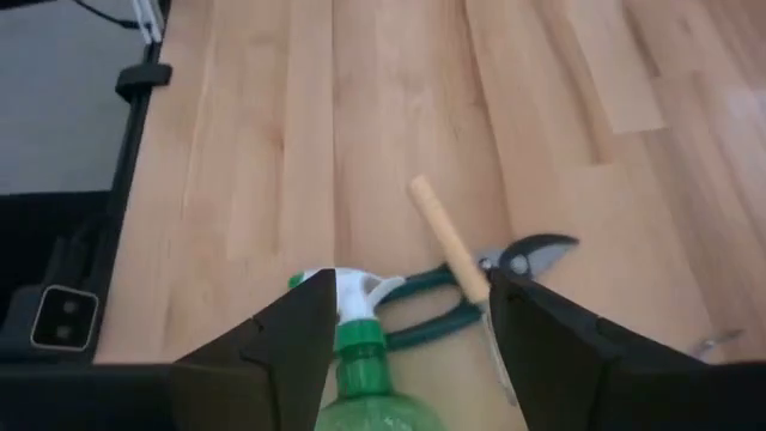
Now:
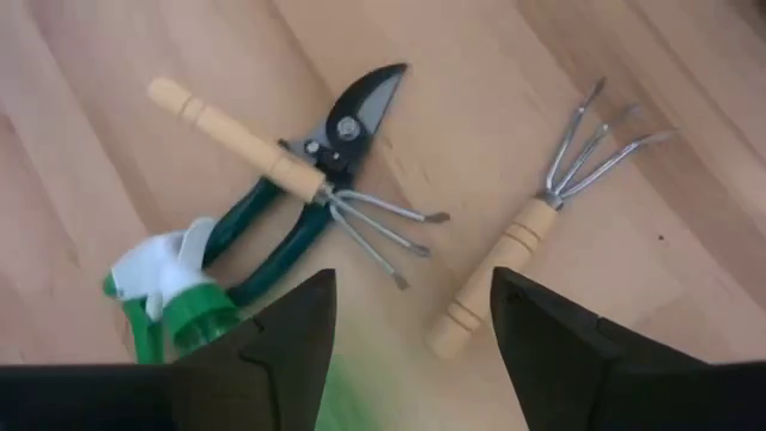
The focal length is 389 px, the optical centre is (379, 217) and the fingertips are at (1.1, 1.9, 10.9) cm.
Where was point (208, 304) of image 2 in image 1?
[373, 337]
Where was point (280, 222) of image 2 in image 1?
[435, 303]
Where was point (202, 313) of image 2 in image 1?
[367, 341]
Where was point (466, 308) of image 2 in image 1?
out of view
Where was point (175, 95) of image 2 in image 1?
[426, 191]
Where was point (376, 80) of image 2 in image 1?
[550, 241]
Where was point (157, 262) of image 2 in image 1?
[347, 288]
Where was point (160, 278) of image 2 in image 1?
[345, 300]
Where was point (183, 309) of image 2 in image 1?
[355, 332]
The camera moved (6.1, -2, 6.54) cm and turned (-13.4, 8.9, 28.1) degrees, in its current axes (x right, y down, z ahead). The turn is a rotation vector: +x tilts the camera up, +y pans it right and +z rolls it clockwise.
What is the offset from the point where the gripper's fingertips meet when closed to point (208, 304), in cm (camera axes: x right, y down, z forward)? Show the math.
Same point in image 1: (373, 337)
Lens distortion: small
Corrected for the turn = (373, 337) rotated by (13.4, -8.9, -28.1) degrees = (350, 250)
Parallax in x = 350 − 208 = 142 px
Pixels from centre = 350 − 379 = -29 px
Depth = (focal length × move right − pixels from centre × move ahead) ÷ parallax = (389 × 6.1 − (-29) × 6.54) ÷ 142 = (2372.9 − (-189.66)) ÷ 142 = 2562.56 ÷ 142 = 18.0 cm
Right of the camera = (x − centre x) × depth ÷ focal length = (208 − 379) × 18.0 ÷ 389 = -7.9 cm
Down from the camera = (y − centre y) × depth ÷ focal length = (304 − 217) × 18.0 ÷ 389 = 4.0 cm
From the fingertips = (right, down, depth) − fingertips = (-7.9, 4.0, 18.0) − (1.1, 1.9, 10.9) = (-9.0, 2.1, 7.1) cm
Would the fingertips close on that exact spot? no
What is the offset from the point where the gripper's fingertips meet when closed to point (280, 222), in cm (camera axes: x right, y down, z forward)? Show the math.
Same point in image 1: (435, 303)
Lens distortion: small
Corrected for the turn = (435, 303) rotated by (13.4, -8.9, -28.1) degrees = (387, 193)
Parallax in x = 387 − 280 = 107 px
Pixels from centre = 387 − 379 = 8 px
Depth = (focal length × move right − pixels from centre × move ahead) ÷ parallax = (389 × 6.1 − 8 × 6.54) ÷ 107 = (2372.9 − 52.32) ÷ 107 = 2320.58 ÷ 107 = 21.7 cm
Right of the camera = (x − centre x) × depth ÷ focal length = (280 − 379) × 21.7 ÷ 389 = -5.5 cm
Down from the camera = (y − centre y) × depth ÷ focal length = (222 − 217) × 21.7 ÷ 389 = 0.3 cm
From the fingertips = (right, down, depth) − fingertips = (-5.5, 0.3, 21.7) − (1.1, 1.9, 10.9) = (-6.6, -1.6, 10.8) cm
Would the fingertips close on that exact spot? no
